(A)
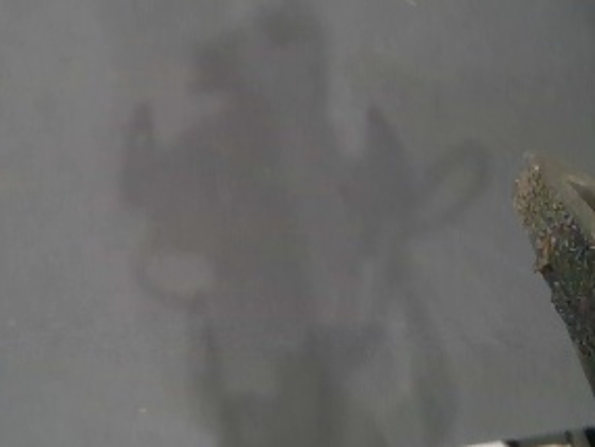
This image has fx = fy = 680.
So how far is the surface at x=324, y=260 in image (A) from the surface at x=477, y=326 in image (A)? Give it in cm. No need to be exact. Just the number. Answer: 8
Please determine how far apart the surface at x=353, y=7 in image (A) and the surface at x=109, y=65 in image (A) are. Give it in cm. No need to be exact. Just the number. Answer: 11
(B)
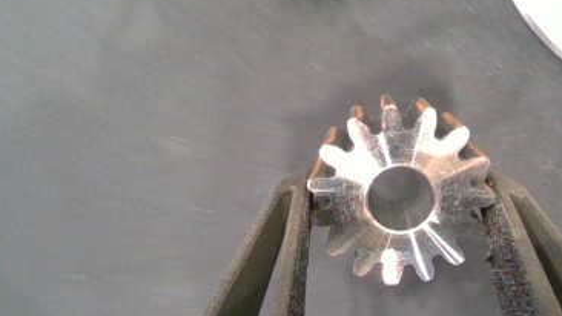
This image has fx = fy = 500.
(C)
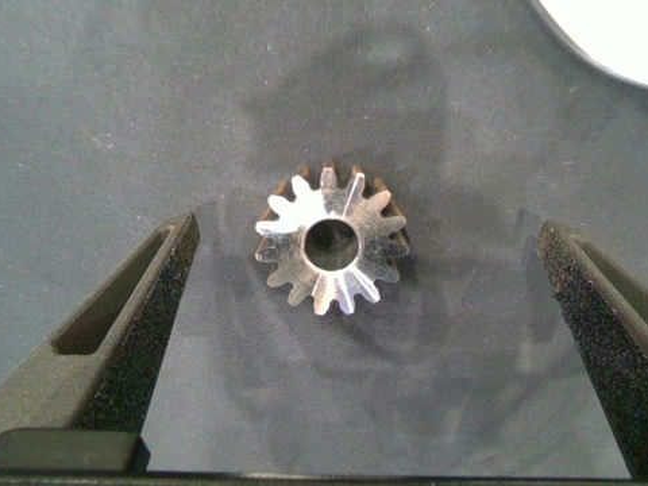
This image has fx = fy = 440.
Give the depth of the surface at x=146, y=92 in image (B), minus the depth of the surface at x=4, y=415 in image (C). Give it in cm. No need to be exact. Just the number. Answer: 13
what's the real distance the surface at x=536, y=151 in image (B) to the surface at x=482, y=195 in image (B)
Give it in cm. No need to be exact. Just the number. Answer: 9
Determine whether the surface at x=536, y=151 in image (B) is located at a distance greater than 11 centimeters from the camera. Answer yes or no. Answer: Yes
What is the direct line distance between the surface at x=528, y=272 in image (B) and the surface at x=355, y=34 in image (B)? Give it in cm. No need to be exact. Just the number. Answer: 12
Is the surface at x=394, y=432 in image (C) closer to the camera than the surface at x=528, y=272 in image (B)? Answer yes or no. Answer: No
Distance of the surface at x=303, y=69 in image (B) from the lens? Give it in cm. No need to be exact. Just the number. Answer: 18
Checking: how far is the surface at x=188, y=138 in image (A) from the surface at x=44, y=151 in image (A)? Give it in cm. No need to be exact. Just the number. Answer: 7
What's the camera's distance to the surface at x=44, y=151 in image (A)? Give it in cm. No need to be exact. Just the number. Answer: 31
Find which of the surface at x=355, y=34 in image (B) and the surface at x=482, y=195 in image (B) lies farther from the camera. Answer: surface at x=355, y=34 in image (B)
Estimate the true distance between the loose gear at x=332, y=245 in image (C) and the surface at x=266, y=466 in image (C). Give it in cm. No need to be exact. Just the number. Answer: 10
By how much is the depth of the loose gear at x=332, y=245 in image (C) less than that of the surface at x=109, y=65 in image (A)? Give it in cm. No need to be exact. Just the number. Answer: 17
